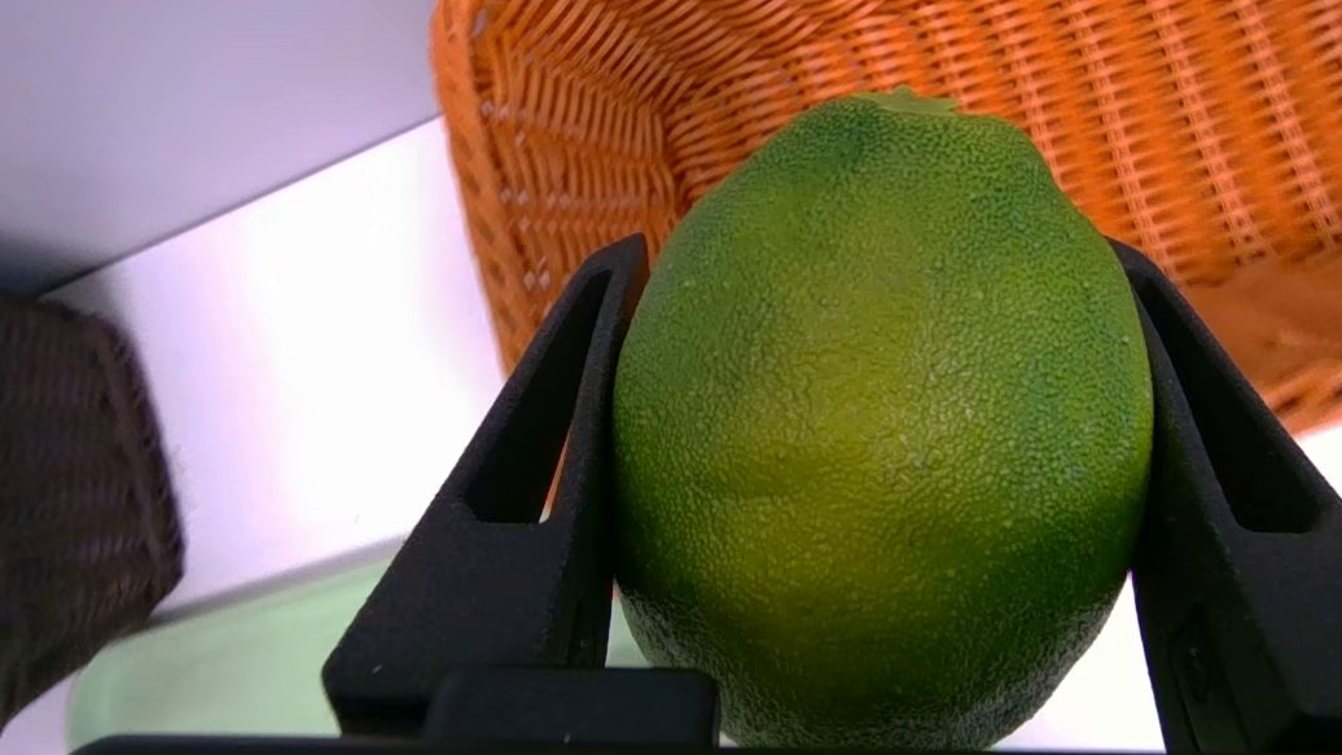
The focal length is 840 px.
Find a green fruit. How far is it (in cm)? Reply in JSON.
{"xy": [884, 421], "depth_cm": 7.9}
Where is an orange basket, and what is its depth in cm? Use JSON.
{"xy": [1270, 16], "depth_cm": 25.8}
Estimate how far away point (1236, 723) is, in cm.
7.4
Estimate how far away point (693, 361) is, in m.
0.088
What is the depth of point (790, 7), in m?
0.283
